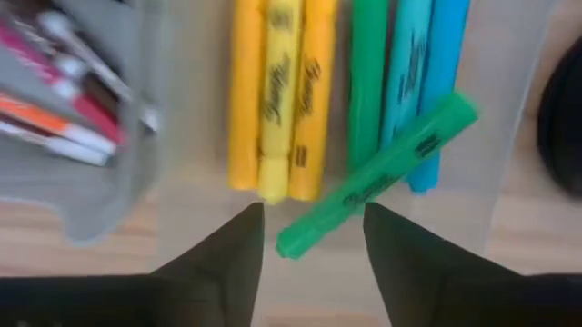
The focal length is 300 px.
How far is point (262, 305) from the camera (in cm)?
20.8
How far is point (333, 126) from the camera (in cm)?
17.2
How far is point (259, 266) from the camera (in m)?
0.094
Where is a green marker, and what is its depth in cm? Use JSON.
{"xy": [439, 125], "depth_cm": 13.9}
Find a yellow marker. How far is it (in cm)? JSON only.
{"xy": [307, 158], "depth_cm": 15.5}
